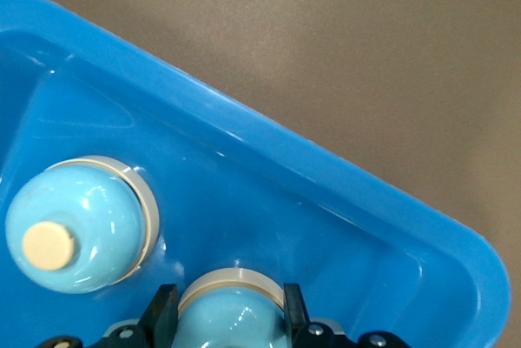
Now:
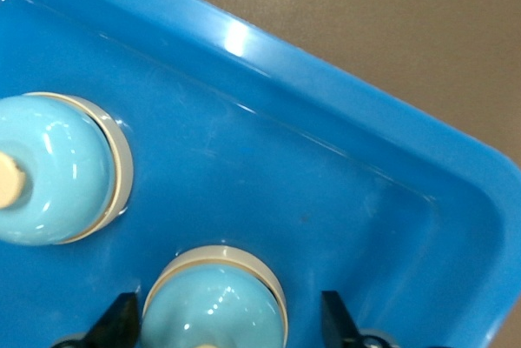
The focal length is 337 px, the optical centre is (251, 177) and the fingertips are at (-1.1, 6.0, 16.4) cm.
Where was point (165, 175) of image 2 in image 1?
[188, 220]
